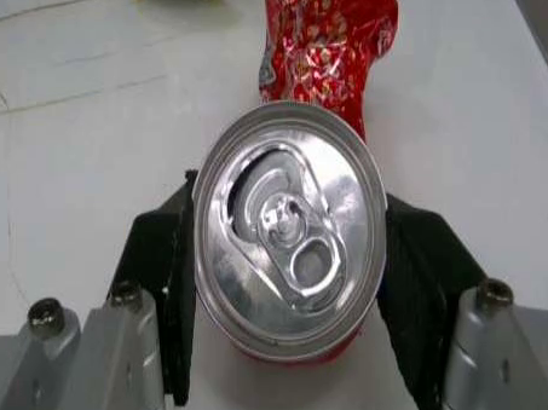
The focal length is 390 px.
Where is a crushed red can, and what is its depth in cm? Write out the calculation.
Position in the image: (332, 15)
Edge pixels: (268, 19), (384, 54)
Size in pixels = sqrt((384 - 268)^2 + (54 - 19)^2) = 121 px
Actual size ≈ 4.6 cm
Distance from the camera = focal length * actual size / size in pixels = 390 * 4.6 / 121 = 14.8 cm
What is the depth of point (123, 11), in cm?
28.6
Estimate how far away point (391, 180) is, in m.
0.151
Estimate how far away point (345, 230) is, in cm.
11.1
